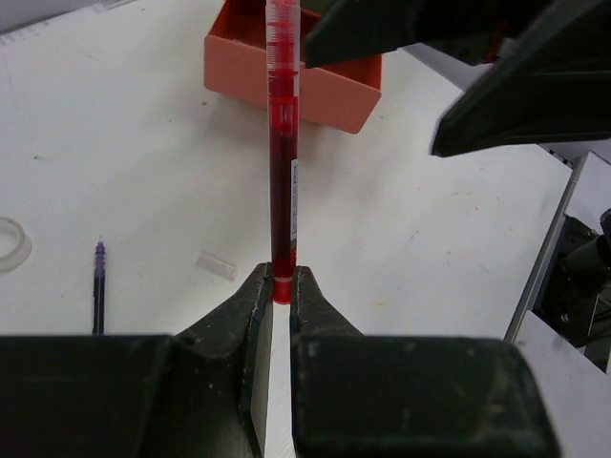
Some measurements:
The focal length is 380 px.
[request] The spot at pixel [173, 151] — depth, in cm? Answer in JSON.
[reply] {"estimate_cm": 45.1}
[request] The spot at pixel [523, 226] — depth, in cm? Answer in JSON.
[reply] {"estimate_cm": 54.3}
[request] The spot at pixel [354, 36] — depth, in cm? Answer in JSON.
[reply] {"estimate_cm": 18.1}
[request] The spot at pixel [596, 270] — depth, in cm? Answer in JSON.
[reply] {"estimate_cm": 46.9}
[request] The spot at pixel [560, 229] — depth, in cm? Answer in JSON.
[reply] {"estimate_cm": 54.8}
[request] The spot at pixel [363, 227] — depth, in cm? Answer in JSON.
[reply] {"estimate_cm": 46.9}
